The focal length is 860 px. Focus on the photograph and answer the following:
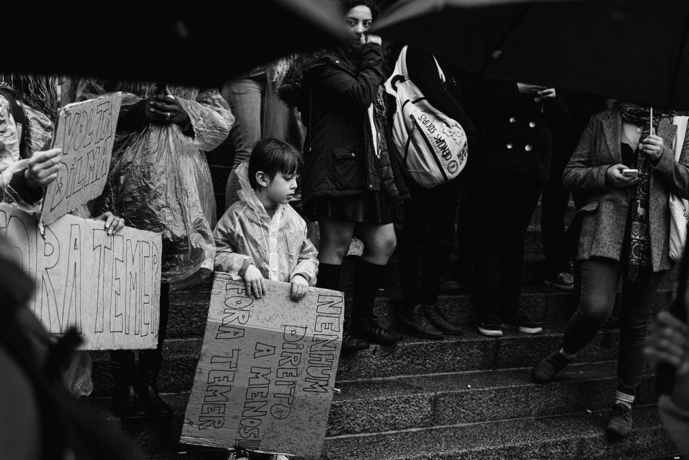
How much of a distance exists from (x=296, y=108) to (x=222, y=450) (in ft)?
7.84

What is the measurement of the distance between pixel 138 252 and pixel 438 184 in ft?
7.17

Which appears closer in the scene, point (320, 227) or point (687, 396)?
point (687, 396)

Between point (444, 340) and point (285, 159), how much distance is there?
6.38 ft

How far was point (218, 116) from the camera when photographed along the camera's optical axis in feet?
13.8

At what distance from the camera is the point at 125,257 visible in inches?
137

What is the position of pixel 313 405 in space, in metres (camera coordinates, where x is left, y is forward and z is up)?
(0.15, 4.05, -0.82)

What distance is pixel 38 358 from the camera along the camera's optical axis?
134 centimetres

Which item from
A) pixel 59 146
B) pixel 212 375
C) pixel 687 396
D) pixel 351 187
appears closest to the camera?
pixel 687 396

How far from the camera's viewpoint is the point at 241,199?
13.8ft

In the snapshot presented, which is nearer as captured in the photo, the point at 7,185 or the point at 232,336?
the point at 7,185

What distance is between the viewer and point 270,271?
13.5ft

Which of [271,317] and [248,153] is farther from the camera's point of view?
[248,153]

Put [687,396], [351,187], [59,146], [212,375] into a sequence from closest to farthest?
[687,396] → [59,146] → [212,375] → [351,187]

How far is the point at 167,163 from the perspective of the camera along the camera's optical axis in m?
3.96

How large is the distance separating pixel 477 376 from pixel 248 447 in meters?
2.01

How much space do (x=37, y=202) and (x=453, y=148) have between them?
104 inches

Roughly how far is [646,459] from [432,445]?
1.61 metres

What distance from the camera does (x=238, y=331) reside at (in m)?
3.89

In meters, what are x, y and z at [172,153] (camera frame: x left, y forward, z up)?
(0.79, 3.98, 0.35)

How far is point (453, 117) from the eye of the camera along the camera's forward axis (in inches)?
203

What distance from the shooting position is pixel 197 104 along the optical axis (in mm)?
4162

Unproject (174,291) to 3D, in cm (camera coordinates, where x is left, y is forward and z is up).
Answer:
(103, 522, -37)
